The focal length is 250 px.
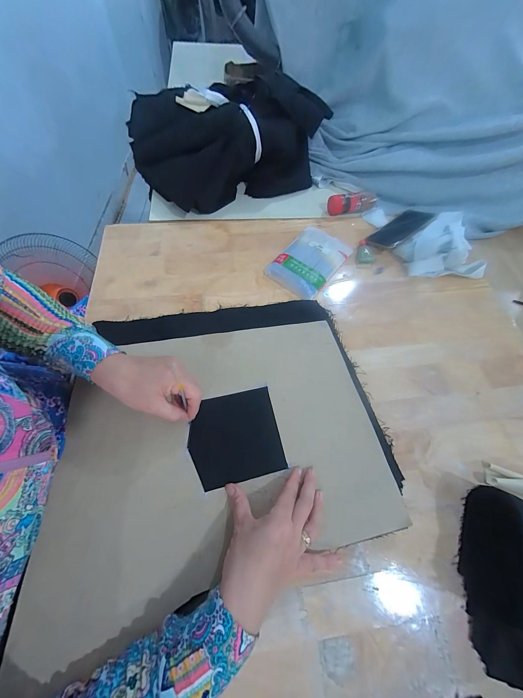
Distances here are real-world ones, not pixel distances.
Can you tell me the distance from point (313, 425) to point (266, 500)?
11.5cm

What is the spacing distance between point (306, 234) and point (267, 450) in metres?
0.449

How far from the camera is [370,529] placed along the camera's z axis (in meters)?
0.303

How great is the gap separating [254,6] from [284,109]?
1.153ft

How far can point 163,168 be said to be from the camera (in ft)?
1.826

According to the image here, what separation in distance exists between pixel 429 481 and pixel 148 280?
22.34 inches

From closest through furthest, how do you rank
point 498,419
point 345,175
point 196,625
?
point 196,625 → point 498,419 → point 345,175

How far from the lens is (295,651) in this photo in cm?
27.3

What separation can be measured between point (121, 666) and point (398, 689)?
28.0cm

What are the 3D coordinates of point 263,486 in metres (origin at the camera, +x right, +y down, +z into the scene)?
(0.002, 0.176, 0.324)

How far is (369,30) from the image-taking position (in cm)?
57.3

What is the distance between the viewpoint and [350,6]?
580 mm

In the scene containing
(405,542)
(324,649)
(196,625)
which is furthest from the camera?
(405,542)

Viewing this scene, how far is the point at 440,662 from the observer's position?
0.276m

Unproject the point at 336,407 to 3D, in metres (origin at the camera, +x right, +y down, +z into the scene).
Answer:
(0.109, 0.085, 0.370)

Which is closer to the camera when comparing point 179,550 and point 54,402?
point 179,550

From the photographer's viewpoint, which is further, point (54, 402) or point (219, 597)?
point (54, 402)

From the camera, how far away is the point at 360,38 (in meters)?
0.588

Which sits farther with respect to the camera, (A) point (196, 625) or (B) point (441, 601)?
(B) point (441, 601)

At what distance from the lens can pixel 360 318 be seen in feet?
1.546

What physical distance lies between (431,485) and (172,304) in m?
0.498

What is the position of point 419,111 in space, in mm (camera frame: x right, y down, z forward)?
(350, -527, 563)

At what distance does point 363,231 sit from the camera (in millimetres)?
577
